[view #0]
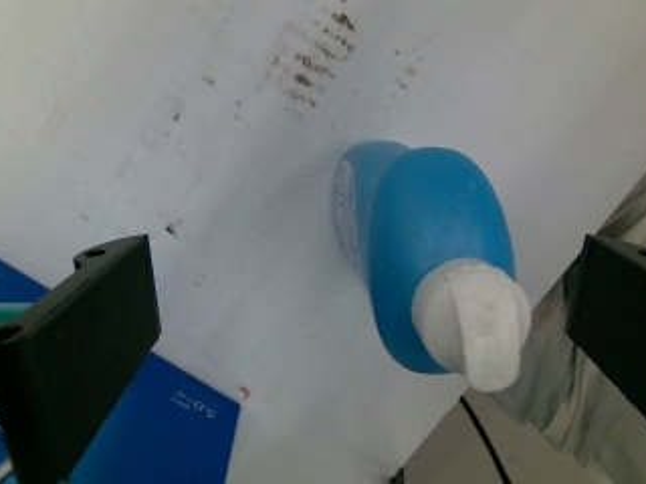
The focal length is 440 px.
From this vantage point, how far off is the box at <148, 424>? In camera coordinates, the box at <148, 424> has a depth of 10.3 inches.
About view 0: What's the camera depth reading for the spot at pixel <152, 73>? The distance from the camera to the spot at pixel <152, 73> is 11.1 inches.
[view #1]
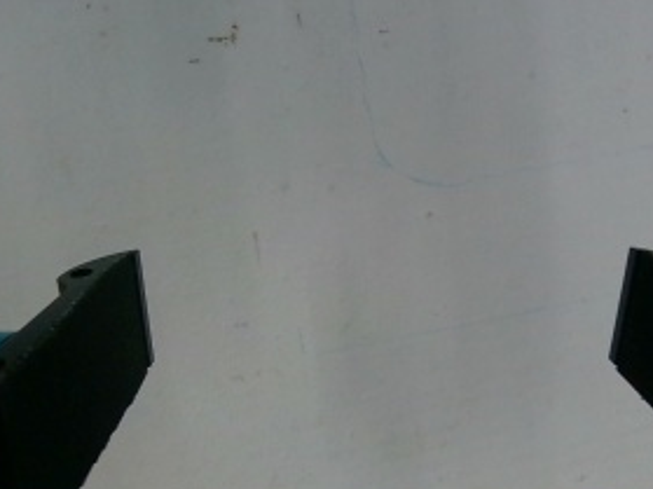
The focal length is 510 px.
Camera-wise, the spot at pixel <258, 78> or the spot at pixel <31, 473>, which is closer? From the camera's viewpoint, the closer of the spot at pixel <258, 78> and the spot at pixel <31, 473> is the spot at pixel <31, 473>.
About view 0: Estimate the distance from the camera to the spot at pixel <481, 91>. The spot at pixel <481, 91> has a depth from the camera of 11.7 inches.
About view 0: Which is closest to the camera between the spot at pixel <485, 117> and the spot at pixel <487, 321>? Looking at the spot at pixel <485, 117> and the spot at pixel <487, 321>, the camera sits closer to the spot at pixel <487, 321>.
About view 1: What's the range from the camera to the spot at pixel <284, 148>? As far as I can tell, the spot at pixel <284, 148> is 9.4 inches from the camera.
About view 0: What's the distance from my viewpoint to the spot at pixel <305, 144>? The distance from the camera to the spot at pixel <305, 144> is 11.7 inches.
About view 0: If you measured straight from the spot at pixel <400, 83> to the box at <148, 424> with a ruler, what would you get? Taking depth into account, the spot at pixel <400, 83> and the box at <148, 424> are 10.6 inches apart.
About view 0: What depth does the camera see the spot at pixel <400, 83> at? Seen from the camera, the spot at pixel <400, 83> lies at a depth of 11.5 inches.
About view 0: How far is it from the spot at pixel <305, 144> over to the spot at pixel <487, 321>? The direct distance between the spot at pixel <305, 144> and the spot at pixel <487, 321> works out to 8.1 inches.
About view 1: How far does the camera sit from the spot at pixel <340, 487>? In camera coordinates, the spot at pixel <340, 487> has a depth of 10.4 inches.
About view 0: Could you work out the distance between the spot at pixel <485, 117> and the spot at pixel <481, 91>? The real-world distance between the spot at pixel <485, 117> and the spot at pixel <481, 91> is approximately 0.7 inches.
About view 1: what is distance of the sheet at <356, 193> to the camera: The range from the camera to the sheet at <356, 193> is 9.6 inches.
